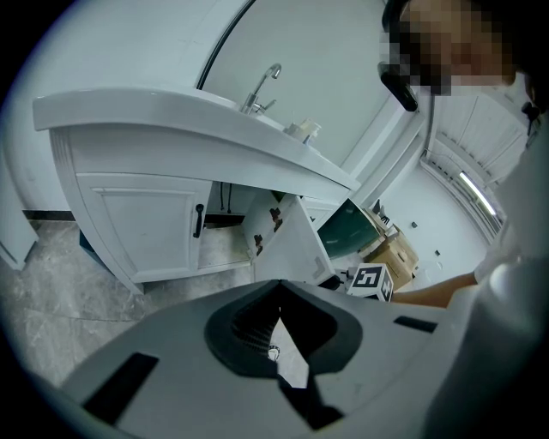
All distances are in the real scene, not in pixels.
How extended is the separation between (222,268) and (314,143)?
1.183 metres

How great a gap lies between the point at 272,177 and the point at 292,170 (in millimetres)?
57

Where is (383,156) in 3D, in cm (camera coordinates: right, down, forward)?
(178.5, -104.4, 169.9)

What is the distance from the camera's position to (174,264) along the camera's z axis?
389 millimetres

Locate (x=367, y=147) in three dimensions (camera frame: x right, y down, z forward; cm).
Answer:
(104.0, -81.0, 120.2)

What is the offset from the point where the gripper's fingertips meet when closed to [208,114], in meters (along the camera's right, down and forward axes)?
(-0.102, -0.198, 0.029)

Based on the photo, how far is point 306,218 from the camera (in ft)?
1.251

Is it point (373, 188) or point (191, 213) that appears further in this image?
point (373, 188)

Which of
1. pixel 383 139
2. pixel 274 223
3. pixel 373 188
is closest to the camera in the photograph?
pixel 274 223

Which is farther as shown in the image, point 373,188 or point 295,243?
point 373,188

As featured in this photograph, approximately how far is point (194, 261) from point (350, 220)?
973mm

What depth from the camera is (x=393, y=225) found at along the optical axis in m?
1.952

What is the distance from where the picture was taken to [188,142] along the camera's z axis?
0.561 ft

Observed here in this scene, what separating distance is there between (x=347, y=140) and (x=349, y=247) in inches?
43.64

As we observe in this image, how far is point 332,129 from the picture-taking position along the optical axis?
0.991 metres

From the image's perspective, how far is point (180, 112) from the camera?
117 millimetres

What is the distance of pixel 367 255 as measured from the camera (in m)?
1.949

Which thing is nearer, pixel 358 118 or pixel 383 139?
pixel 358 118

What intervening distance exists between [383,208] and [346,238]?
3032 millimetres

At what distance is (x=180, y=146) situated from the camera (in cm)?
16.8

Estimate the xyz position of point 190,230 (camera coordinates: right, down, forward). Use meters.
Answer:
(-0.239, 0.033, 0.321)

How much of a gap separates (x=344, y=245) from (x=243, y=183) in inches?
42.24

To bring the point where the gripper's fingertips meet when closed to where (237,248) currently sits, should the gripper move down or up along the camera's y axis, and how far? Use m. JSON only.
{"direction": "down", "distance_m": 0.110}

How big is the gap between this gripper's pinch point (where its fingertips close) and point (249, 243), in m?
0.620

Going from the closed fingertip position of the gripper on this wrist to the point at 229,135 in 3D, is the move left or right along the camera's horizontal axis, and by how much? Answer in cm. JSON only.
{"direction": "left", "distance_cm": 8.2}

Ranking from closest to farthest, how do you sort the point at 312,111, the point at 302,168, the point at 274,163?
1. the point at 274,163
2. the point at 302,168
3. the point at 312,111

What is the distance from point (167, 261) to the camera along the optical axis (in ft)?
1.177
